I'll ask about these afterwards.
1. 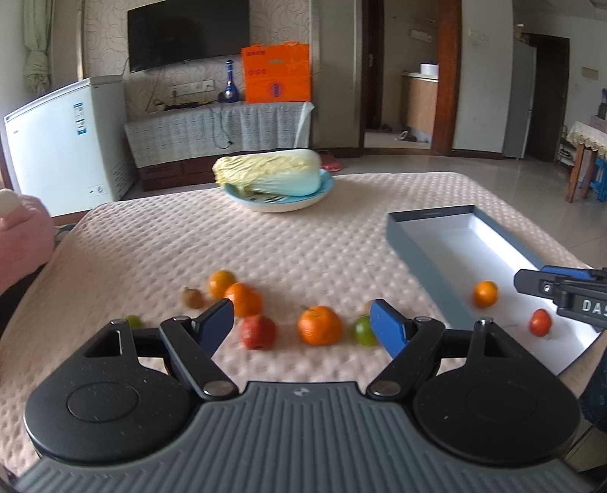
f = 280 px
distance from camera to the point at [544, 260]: 34 centimeters
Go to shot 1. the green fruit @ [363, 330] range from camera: 25 centimeters
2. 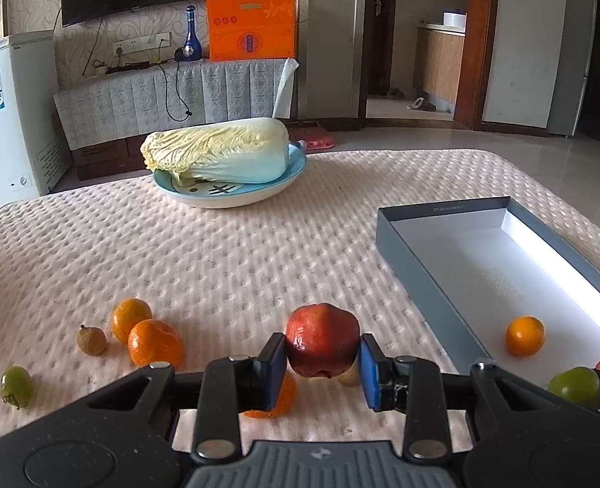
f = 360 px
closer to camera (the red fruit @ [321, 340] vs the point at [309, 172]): the red fruit @ [321, 340]
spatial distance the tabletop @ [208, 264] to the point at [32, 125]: 167 centimeters
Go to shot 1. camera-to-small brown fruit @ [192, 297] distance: 29 centimeters
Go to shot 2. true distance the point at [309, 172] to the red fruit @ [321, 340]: 39 centimeters
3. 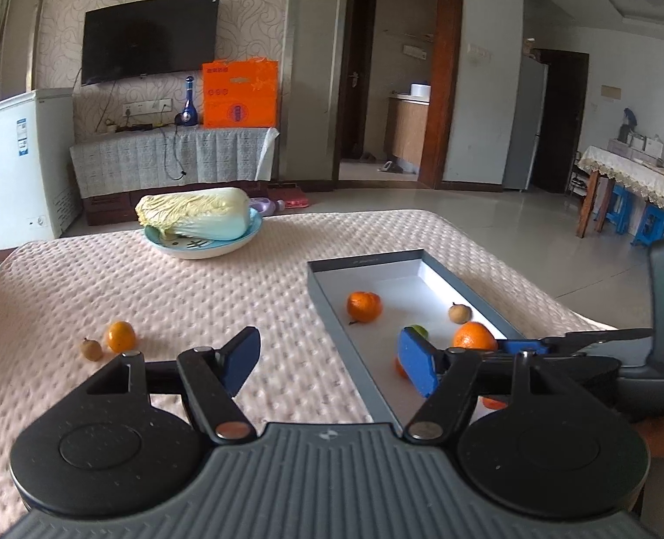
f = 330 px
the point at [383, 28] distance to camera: 285 centimeters
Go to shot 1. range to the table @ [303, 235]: 42 centimeters
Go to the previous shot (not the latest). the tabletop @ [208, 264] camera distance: 33 centimeters
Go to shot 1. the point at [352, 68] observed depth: 189 centimeters
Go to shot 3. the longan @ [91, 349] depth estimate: 26 centimeters
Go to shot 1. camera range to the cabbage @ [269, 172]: 48 centimeters
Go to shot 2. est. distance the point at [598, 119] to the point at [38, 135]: 476 centimeters
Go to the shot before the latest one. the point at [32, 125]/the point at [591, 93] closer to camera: the point at [32, 125]
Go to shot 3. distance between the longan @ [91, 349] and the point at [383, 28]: 386 centimeters
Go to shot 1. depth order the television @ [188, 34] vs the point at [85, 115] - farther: the television @ [188, 34]
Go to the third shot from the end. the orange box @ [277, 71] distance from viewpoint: 149 centimeters
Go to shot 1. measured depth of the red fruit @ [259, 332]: 24 centimeters
